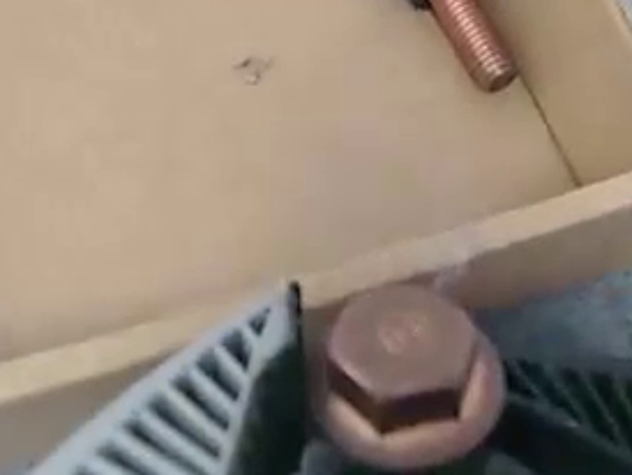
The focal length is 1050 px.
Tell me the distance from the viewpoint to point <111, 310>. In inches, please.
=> 8.0 in.
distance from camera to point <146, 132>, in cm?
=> 21.6 cm.
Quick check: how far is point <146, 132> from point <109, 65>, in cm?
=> 1.7 cm.
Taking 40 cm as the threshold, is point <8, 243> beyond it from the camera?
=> No.
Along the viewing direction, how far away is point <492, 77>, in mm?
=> 219 mm.
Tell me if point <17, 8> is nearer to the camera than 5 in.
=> No.
